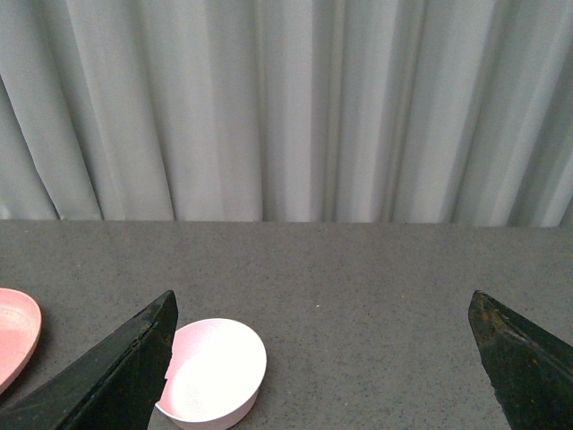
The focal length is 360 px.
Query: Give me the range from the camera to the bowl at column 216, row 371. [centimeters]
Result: 41.3
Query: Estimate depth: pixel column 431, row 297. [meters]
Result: 0.515
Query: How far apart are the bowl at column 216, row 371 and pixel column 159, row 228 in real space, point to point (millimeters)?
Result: 345
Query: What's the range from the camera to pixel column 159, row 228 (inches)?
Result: 26.6
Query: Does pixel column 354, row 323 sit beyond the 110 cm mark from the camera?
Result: No.
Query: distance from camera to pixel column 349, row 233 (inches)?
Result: 26.3
